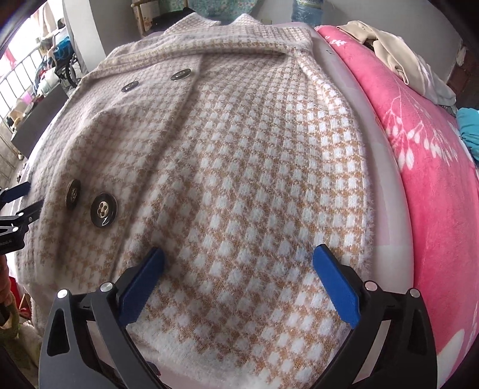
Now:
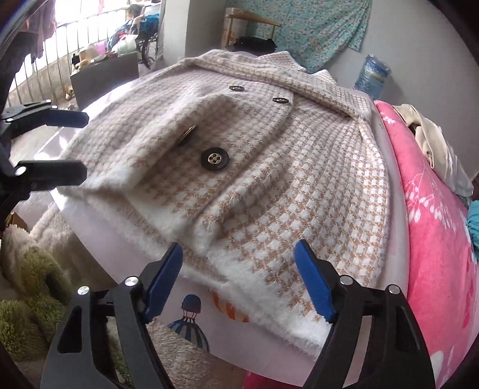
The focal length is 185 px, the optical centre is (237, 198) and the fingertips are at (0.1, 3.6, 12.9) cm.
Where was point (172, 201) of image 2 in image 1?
[83, 281]
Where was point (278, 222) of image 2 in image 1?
[194, 270]
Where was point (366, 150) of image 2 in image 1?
[316, 88]
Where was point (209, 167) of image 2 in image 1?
[100, 224]
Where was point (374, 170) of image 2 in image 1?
[333, 119]
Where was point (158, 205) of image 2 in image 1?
[76, 289]
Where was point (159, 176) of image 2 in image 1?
[68, 253]
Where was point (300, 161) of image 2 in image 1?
[209, 156]
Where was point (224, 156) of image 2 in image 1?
[112, 201]
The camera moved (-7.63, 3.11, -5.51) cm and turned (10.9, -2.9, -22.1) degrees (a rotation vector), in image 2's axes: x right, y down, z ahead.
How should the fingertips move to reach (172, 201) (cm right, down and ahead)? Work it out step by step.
Same point in image 1: (83, 281)
Lens distortion: too large to triangulate
Depth ≈ 14.3 cm
Right of the camera ≈ -5.3 cm
Down from the camera ≈ 0.2 cm
Offset = (right, down, depth) - fingertips = (-5.3, 0.2, 14.3) - (0.1, 3.6, 12.9) = (-5.4, -3.4, 1.4) cm
Is that point where the fingertips would close? no
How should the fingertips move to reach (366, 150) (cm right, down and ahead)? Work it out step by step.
Same point in image 1: (316, 88)
Lens distortion: too large to triangulate
Depth ≈ 23.4 cm
Right of the camera ≈ 20.6 cm
Down from the camera ≈ -7.7 cm
Offset = (right, down, depth) - fingertips = (20.6, -7.7, 23.4) - (0.1, 3.6, 12.9) = (20.5, -11.3, 10.5) cm
Is that point where the fingertips would close? no
